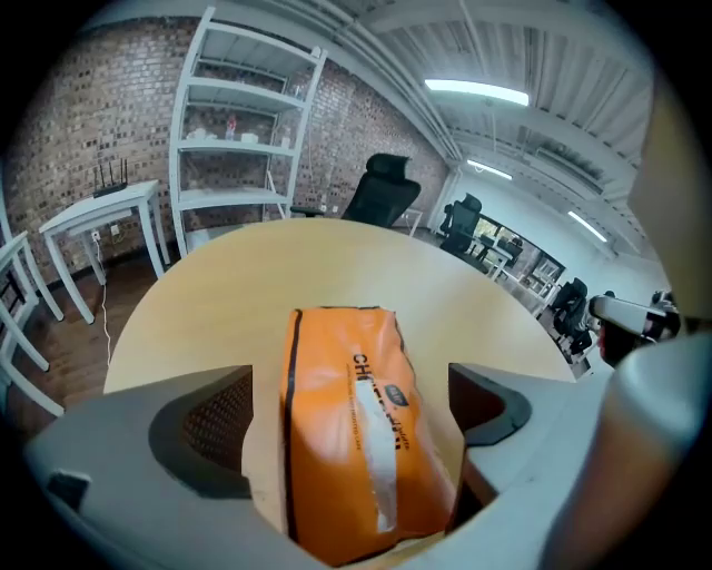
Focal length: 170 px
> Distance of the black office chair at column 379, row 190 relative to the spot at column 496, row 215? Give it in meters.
~5.287 m
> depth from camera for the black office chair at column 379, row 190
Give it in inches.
~36.8 in
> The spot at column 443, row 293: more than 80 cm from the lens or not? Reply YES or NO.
NO
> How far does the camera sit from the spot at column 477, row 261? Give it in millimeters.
~1773 mm
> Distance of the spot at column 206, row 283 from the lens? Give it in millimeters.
~215 mm
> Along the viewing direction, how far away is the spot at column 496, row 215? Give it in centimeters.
~395.7 cm
